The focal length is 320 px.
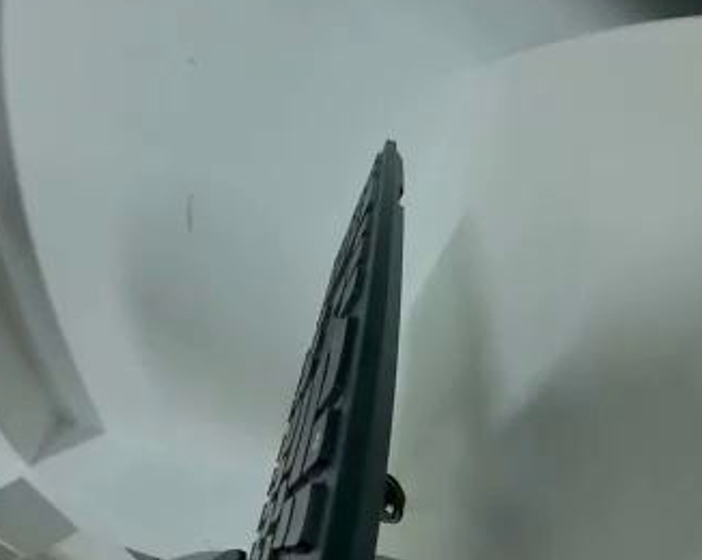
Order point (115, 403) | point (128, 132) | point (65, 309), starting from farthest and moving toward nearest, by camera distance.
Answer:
point (115, 403) > point (65, 309) > point (128, 132)

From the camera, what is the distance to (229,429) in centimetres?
48.9

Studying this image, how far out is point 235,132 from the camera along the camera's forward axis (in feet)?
0.994

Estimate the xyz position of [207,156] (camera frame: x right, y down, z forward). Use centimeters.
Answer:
(-13.3, -12.8, 30.8)

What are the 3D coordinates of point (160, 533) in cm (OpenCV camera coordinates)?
(-41.5, 54.2, 48.9)

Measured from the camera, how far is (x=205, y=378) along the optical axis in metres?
0.432

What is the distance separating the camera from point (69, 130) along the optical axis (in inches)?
10.79

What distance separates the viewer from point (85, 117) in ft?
0.892

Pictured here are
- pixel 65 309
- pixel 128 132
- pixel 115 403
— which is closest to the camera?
pixel 128 132

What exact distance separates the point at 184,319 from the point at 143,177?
0.179 m

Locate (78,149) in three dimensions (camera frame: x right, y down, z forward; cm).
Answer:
(-27.3, -16.1, 28.3)

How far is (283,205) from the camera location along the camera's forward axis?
1.104ft

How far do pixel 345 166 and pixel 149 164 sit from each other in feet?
0.639

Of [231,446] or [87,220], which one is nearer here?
[87,220]

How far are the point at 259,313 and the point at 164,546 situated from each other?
623mm

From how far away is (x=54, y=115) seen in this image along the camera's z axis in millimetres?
264

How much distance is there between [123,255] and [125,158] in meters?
0.114

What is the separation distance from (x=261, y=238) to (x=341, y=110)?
0.479 ft

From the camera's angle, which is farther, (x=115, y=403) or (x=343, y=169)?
(x=115, y=403)

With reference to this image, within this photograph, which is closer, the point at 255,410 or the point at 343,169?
the point at 343,169

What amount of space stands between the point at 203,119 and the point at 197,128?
0.010 meters

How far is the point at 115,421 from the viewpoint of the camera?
0.471 metres

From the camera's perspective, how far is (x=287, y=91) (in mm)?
293
